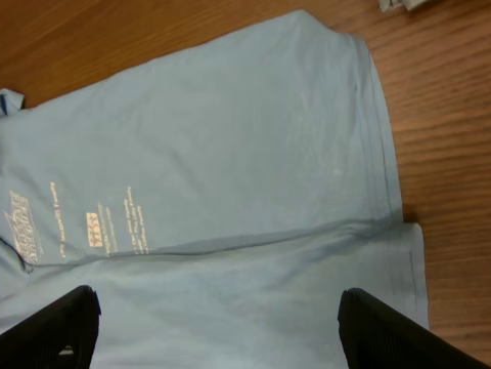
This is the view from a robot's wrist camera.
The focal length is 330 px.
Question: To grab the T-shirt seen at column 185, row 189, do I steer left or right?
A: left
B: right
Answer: A

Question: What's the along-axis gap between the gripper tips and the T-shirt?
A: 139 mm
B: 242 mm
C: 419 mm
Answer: B

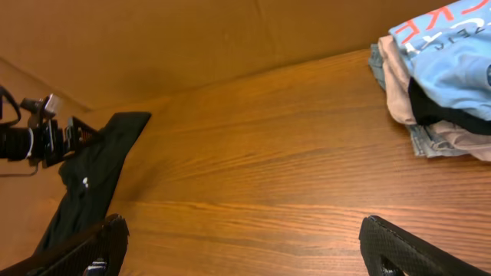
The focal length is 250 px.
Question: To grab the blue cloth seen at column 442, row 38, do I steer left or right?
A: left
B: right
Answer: B

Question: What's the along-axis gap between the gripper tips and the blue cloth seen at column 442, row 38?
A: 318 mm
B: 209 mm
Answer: A

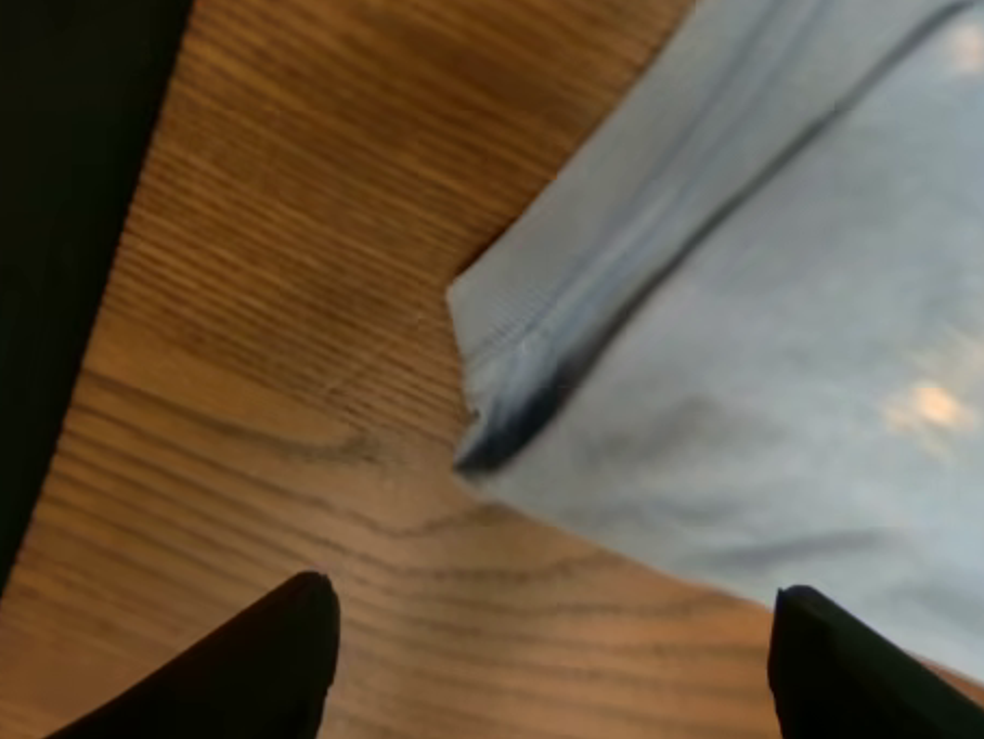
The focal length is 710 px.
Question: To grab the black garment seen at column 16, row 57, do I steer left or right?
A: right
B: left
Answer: B

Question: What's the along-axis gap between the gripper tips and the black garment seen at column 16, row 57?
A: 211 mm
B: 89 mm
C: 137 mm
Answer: B

